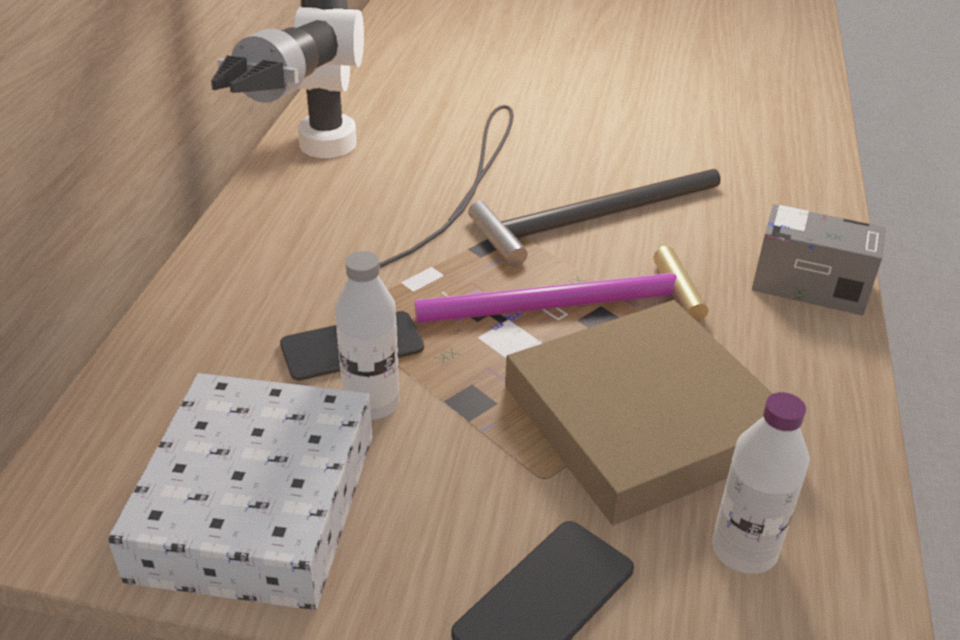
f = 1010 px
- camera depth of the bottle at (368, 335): 92.1 centimetres
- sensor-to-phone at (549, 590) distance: 82.8 centimetres
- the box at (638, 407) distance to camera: 94.4 centimetres
